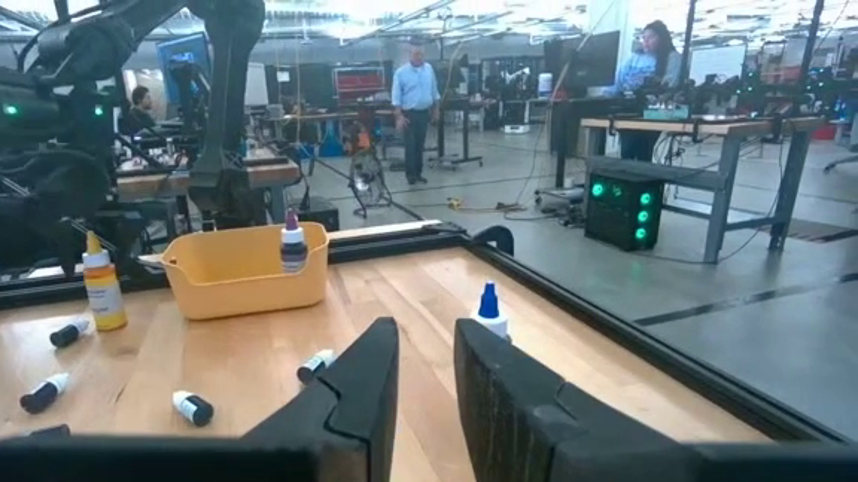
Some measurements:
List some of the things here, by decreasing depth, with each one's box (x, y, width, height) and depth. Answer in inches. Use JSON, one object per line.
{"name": "black monitor", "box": [430, 54, 39, 44], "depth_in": 183.8}
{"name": "black monitor", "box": [560, 31, 60, 57], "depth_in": 151.8}
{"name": "black computer tower", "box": [585, 170, 78, 81], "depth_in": 130.9}
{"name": "wooden workbench", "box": [581, 118, 244, 19], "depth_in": 100.7}
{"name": "bottle with purple cap", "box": [280, 210, 28, 64], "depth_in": 23.4}
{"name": "small black white bottle", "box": [49, 318, 40, 30], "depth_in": 21.4}
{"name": "small black white bottle", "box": [19, 373, 50, 41], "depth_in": 17.1}
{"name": "small black white bottle", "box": [173, 391, 41, 36], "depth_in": 15.4}

